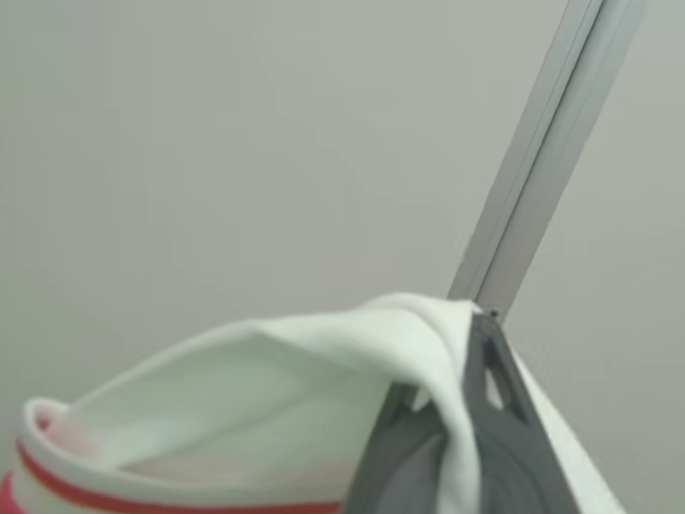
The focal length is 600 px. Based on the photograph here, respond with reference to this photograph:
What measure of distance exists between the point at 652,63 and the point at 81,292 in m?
0.52

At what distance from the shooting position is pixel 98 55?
18.59 inches

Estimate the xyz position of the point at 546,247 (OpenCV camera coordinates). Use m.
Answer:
(0.193, -0.009, 0.543)

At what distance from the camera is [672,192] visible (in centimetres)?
53.1

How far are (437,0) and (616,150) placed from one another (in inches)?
8.21

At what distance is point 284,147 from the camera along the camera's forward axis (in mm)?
499

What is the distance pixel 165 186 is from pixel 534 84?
1.022 feet

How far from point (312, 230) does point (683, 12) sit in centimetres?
37.8

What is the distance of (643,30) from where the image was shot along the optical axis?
49.0cm

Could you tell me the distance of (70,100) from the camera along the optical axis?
48.0 cm

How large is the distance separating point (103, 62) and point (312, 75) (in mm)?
146

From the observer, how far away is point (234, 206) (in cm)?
51.0

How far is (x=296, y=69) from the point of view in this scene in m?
0.48

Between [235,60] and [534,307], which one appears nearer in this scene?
[235,60]

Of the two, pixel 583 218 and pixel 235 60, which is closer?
pixel 235 60

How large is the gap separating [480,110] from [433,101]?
0.04 m

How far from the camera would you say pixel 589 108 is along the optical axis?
0.51m

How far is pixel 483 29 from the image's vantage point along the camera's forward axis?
1.583 ft

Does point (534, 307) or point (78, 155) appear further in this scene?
point (534, 307)

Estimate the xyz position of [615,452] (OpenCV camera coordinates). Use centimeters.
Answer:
(30.7, 22.4, 61.8)

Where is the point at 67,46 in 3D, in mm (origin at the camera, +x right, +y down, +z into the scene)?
(-188, -147, 469)
